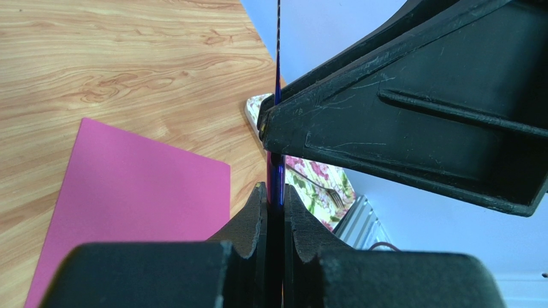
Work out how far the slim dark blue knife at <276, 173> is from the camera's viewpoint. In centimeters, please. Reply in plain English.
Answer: Roughly 9.7 cm from the viewpoint.
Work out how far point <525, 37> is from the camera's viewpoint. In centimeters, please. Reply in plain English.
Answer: Roughly 7.8 cm from the viewpoint.
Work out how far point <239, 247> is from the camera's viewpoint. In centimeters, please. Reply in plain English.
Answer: Roughly 7.2 cm from the viewpoint.
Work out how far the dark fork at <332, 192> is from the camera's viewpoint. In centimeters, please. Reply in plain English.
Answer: Roughly 61.3 cm from the viewpoint.
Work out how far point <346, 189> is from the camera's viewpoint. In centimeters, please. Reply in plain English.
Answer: Roughly 65.9 cm from the viewpoint.
